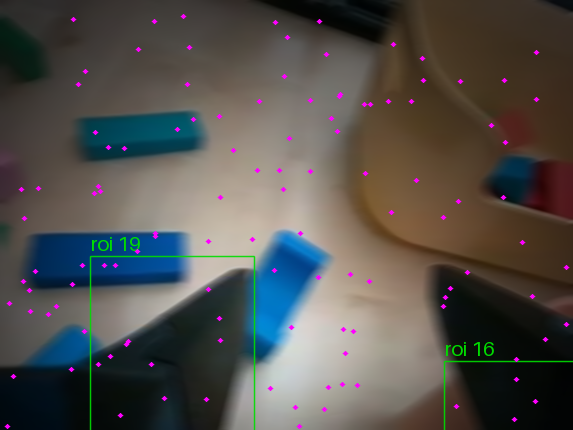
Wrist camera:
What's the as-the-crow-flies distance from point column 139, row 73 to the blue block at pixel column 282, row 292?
I'd say 201 mm.
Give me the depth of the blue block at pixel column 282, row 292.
Maybe 211 mm.
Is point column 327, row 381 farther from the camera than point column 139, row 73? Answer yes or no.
no
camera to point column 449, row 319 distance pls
Depth: 88 mm.
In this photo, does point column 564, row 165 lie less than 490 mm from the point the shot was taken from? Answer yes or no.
yes
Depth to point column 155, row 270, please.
I'd say 197 mm.
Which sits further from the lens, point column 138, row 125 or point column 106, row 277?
The more distant is point column 138, row 125.
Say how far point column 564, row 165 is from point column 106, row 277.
It comes to 329 mm.
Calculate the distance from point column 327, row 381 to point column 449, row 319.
It's about 132 mm.
